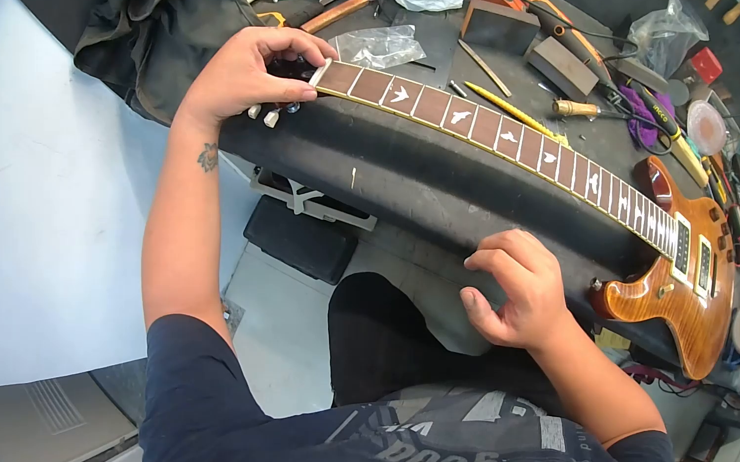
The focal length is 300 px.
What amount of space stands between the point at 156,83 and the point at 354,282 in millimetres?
503

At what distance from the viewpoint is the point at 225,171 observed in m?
0.84

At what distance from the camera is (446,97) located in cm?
27.6

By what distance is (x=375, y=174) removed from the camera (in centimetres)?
33.0

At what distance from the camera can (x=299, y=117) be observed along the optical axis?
342 millimetres

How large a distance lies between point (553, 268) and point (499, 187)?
118mm

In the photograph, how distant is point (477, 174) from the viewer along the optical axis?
32.8cm

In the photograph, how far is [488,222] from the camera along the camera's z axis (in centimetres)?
32.0

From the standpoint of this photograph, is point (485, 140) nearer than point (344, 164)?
Yes

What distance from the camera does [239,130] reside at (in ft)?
1.15

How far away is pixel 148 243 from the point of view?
265mm

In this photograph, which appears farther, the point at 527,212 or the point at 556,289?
the point at 527,212

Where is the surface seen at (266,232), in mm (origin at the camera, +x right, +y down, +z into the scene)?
(-324, 3, 914)

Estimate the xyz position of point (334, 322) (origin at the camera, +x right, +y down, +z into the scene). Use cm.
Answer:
(-6.9, 17.7, 56.5)

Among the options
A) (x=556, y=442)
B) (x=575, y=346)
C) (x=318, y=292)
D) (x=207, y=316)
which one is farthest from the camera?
(x=318, y=292)

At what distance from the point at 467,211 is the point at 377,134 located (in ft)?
0.44

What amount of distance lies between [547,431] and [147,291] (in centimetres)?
45.3

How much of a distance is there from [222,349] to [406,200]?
258 millimetres

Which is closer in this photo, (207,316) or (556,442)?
(556,442)

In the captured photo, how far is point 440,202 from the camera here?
325 millimetres

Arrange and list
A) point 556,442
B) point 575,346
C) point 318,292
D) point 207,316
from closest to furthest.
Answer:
point 556,442
point 575,346
point 207,316
point 318,292

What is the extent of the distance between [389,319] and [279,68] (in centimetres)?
44.6

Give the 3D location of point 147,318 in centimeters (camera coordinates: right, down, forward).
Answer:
(-25.9, 9.8, 27.1)
